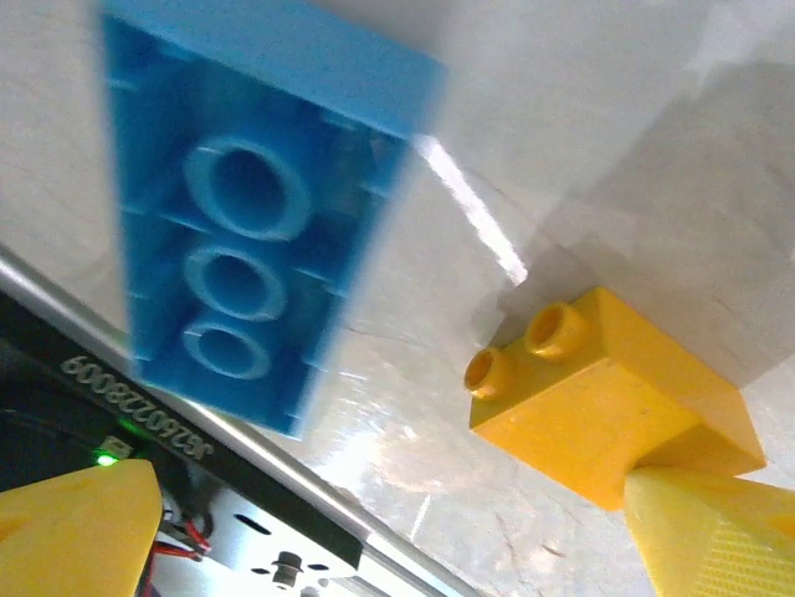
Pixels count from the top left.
**Hit the blue lego located at x=266, y=117 sideways toward the nearest side edge of the frame. Which way is that, left or right?**
left

**Which side of the blue lego located at x=266, y=117 do I nudge, left or right, so it ends up farther from the middle of the image?**
right

**If a waterline drawn on the image rose steadily from its bottom edge, which of the yellow lego located at x=594, y=397 or the blue lego located at x=266, y=117 would it reach first?**
the yellow lego

**If a crop mistakenly cut the yellow lego located at x=594, y=397 out of the photo, which half was removed, left or right?**
right

